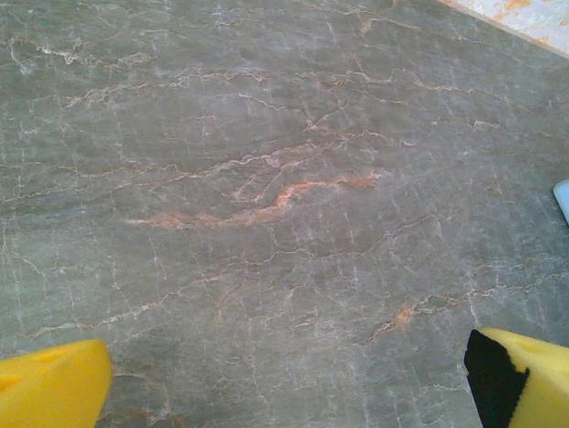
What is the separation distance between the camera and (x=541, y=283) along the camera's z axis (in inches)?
11.64

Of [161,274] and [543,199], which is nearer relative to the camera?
[161,274]

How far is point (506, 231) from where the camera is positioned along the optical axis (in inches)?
11.93

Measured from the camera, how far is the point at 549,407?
6.6 centimetres

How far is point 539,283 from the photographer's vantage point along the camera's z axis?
0.966ft

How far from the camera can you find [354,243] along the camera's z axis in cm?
24.9

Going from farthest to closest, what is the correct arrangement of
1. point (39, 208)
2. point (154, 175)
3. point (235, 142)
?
1. point (235, 142)
2. point (154, 175)
3. point (39, 208)

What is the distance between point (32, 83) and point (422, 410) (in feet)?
1.016

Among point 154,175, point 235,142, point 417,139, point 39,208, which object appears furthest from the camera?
point 417,139

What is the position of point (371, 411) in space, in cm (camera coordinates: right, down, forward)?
(5.2, 11.7, 21.3)

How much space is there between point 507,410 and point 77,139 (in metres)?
0.232

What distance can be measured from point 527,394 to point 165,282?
0.563 feet

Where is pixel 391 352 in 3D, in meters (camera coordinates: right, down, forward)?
(0.068, 0.088, 0.230)

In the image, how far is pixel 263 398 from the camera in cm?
19.6

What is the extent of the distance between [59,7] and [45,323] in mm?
202

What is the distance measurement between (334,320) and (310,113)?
152 millimetres

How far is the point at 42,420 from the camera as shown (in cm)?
7.0

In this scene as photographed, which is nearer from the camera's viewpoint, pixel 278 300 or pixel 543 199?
pixel 278 300

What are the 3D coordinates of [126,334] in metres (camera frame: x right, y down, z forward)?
(-0.081, 0.062, 0.184)

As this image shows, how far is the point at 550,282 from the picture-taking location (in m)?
0.299

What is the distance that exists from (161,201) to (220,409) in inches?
4.71

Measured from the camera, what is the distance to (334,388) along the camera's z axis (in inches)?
8.28

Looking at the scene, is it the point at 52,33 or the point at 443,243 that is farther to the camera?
the point at 443,243
